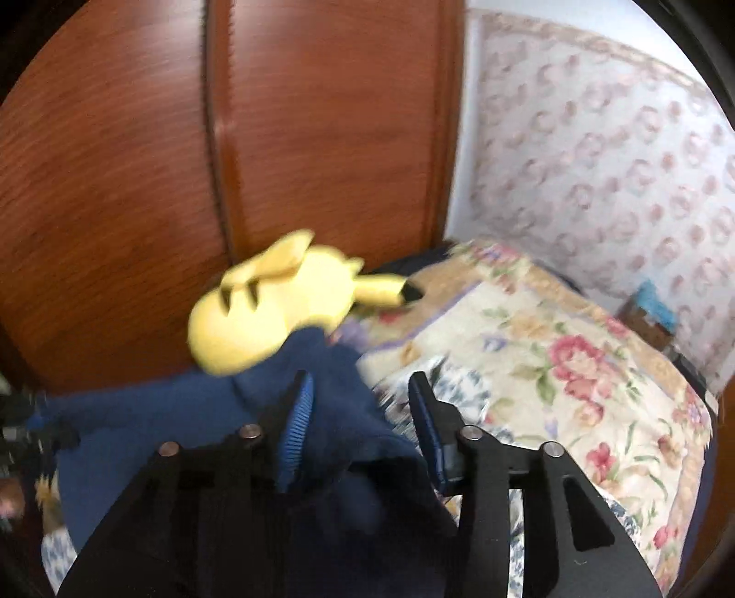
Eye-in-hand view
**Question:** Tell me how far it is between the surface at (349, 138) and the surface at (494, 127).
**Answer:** 138.0cm

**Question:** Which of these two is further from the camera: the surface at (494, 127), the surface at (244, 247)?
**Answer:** the surface at (494, 127)

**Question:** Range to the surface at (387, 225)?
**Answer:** 88.8cm

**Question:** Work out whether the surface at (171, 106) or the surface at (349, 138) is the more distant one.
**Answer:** the surface at (349, 138)

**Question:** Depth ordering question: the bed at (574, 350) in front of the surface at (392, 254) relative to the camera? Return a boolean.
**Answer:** true

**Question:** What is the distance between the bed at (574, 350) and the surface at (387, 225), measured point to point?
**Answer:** 73.3cm

